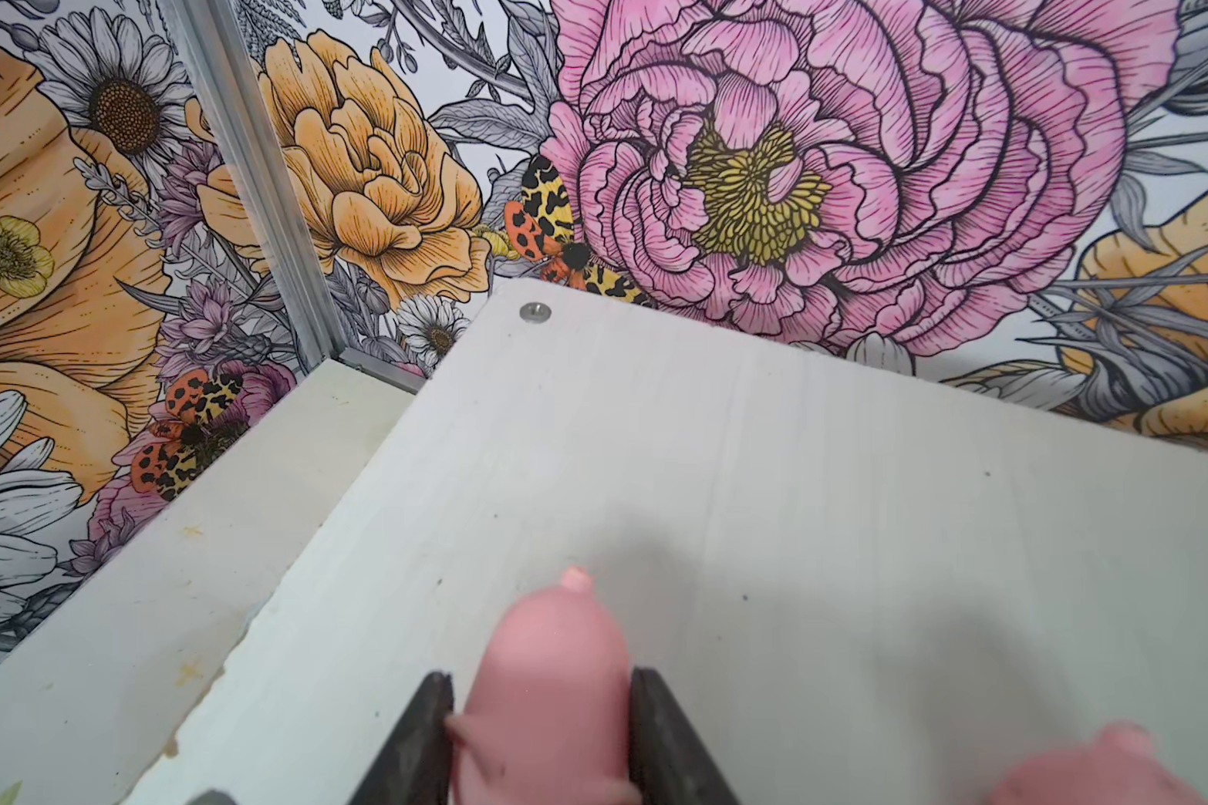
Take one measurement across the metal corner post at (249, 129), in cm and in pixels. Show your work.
True span ≈ 5.6 cm
Opposite edges: (217, 141), (272, 122)
Span in the image = √((272 − 217)² + (141 − 122)²) = 58 px
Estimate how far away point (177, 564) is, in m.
0.51
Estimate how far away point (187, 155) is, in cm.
50.0
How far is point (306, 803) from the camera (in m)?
0.10
